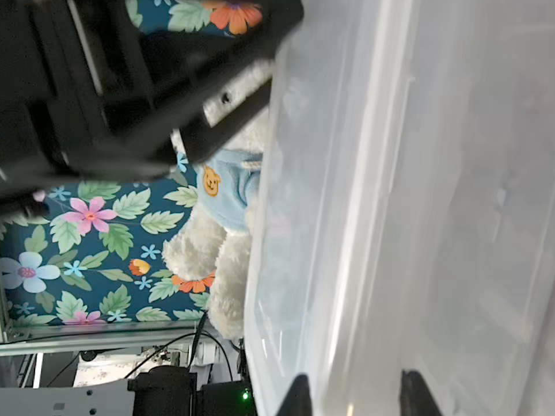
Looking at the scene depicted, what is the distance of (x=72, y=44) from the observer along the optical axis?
0.415 ft

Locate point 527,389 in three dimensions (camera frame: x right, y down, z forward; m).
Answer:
(0.087, 0.059, 0.126)

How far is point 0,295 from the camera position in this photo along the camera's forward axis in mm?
726

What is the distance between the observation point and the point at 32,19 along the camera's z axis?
0.422ft

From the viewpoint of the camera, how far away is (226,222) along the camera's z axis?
468 mm

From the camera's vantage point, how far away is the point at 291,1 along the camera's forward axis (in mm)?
141

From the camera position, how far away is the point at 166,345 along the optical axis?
813mm

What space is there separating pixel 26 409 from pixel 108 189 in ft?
1.005

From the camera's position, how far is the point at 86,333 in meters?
0.805

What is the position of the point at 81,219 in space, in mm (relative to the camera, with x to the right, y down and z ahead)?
(-303, 13, 680)

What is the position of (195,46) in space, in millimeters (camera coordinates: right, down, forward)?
(-29, -56, 145)

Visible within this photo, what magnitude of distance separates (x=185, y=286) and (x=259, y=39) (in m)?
0.698

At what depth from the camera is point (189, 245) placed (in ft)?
1.710

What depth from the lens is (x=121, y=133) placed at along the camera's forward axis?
130mm
